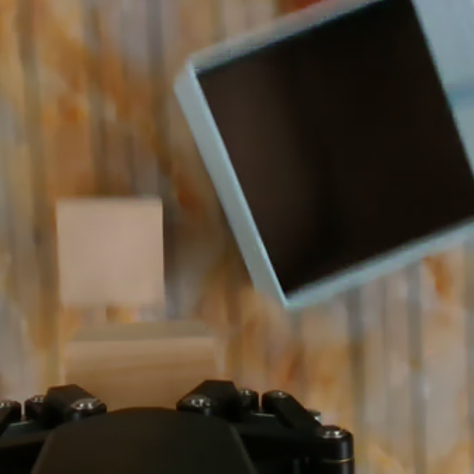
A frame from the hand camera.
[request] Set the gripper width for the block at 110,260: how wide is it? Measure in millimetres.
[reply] Approximately 57 mm.
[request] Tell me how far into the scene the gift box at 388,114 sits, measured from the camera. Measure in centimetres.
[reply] Approximately 35.2 cm.
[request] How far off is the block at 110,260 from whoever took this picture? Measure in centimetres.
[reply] Approximately 34.6 cm.
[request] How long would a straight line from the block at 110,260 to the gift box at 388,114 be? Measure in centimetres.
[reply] Approximately 17.3 cm.
